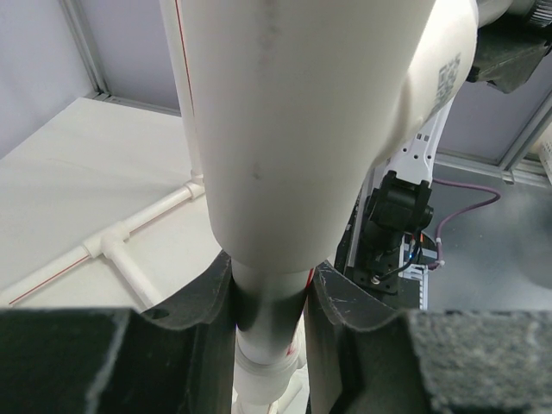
Question: What's the z-distance of pixel <47, 257> from the camera, in centimetres? Answer in a sentence.
Answer: It's roughly 54.0 cm from the lens.

Question: What's the z-distance of pixel <195, 337> from the camera, in centimetres? Answer in a sentence.
Answer: It's roughly 5.4 cm from the lens.

Question: What's the z-distance of pixel <221, 161> from the camera, in centimetres? Answer in a sentence.
Answer: It's roughly 7.5 cm from the lens.

Question: What's the z-distance of pixel <380, 310> from the camera, in centimetres? Answer in a sentence.
Answer: It's roughly 7.5 cm from the lens.

Question: What's the z-distance of pixel <88, 26> from the camera, in centimetres? Answer in a sentence.
Answer: It's roughly 81.2 cm from the lens.

Question: What's the z-distance of pixel <198, 185> from the camera, in centimetres? Answer in a sentence.
Answer: It's roughly 63.1 cm from the lens.

